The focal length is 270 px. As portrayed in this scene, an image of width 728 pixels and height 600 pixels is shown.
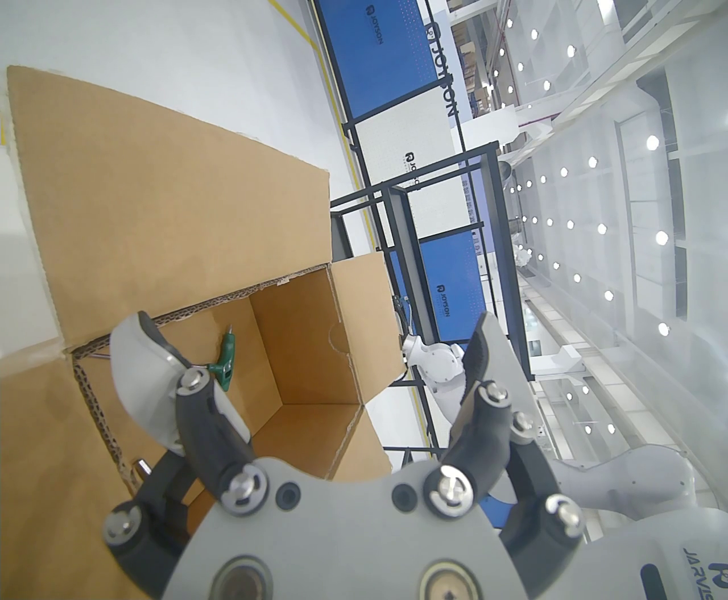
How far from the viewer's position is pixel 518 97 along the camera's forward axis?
458.0 cm

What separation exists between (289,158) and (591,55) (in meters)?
6.059

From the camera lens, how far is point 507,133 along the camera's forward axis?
4.109 meters

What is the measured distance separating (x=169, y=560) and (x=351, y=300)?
0.358 meters

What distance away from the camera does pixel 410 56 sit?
2452 millimetres

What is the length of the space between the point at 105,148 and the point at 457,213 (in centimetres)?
308.9

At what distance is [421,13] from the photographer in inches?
90.46

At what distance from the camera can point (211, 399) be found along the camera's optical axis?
8.0 centimetres

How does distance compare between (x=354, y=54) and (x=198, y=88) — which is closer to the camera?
(x=198, y=88)

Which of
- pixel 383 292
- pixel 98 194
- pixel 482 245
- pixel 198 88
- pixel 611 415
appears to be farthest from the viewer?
pixel 611 415

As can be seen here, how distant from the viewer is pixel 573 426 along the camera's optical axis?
4629 millimetres

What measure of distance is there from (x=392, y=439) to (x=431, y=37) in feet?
12.416

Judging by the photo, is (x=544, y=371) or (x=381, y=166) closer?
(x=381, y=166)

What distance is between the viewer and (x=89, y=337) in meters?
0.119

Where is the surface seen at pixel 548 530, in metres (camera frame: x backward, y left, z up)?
(-0.062, -0.049, -0.056)

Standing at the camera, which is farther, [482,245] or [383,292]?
[482,245]

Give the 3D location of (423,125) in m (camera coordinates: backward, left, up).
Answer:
(-2.623, -0.745, 1.772)

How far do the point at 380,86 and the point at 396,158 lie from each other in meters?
0.700

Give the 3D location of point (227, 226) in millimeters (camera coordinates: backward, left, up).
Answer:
(-193, 86, 56)

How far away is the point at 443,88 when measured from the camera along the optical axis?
2459 mm

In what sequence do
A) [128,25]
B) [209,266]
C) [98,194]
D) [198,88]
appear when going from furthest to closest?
[198,88] > [128,25] > [209,266] > [98,194]

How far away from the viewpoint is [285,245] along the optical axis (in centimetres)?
26.0

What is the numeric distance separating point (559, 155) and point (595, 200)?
1.171 meters
